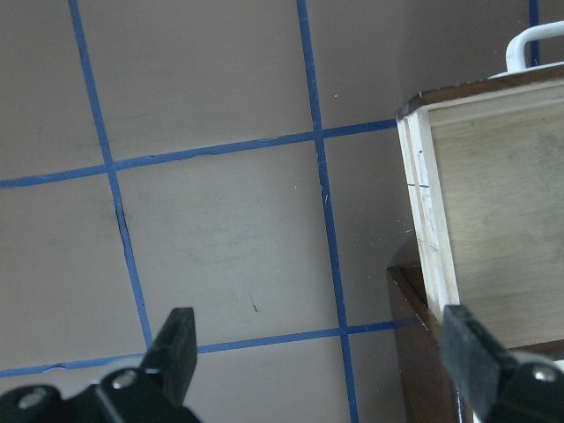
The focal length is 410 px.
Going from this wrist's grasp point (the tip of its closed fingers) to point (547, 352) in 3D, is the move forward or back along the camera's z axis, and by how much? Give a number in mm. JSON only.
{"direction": "forward", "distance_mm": 140}

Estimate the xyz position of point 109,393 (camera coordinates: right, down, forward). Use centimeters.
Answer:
(-4.1, 4.2, 9.4)

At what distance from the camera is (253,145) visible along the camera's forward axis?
45.5 centimetres

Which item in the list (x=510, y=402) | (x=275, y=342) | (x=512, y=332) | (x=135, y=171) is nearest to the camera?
(x=510, y=402)

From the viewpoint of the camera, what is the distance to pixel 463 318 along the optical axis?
129mm

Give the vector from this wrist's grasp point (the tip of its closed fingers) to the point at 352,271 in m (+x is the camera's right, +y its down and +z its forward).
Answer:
(0.063, 0.033, 0.320)

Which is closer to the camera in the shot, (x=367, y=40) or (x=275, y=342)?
(x=367, y=40)

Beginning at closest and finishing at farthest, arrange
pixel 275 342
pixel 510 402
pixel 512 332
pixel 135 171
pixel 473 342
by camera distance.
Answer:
1. pixel 510 402
2. pixel 473 342
3. pixel 512 332
4. pixel 135 171
5. pixel 275 342

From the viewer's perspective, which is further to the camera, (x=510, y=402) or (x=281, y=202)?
(x=281, y=202)

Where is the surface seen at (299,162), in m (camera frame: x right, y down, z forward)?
(0.011, -0.053, 0.458)

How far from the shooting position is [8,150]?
1.510 feet

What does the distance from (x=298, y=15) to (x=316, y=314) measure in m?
0.333

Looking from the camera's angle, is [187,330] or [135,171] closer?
[187,330]

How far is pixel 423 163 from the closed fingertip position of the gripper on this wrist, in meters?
0.182

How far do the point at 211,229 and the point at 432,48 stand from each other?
31.0 centimetres

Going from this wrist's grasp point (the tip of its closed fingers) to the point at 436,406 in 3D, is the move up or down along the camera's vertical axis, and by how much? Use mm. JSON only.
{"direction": "down", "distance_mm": 126}

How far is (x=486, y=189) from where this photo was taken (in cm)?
34.5

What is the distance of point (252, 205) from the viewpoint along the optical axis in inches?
18.40

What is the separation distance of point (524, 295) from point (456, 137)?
14.7 centimetres

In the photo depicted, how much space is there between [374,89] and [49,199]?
0.384m

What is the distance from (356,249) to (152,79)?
29.4 centimetres

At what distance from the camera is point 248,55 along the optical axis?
43.8cm

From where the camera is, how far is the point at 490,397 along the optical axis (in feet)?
0.338

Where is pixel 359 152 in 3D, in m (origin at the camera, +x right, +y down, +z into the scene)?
(0.077, -0.064, 0.455)

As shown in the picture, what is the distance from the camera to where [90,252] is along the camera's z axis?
0.481 metres

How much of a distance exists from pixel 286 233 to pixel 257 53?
0.651ft

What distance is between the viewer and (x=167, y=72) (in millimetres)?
443
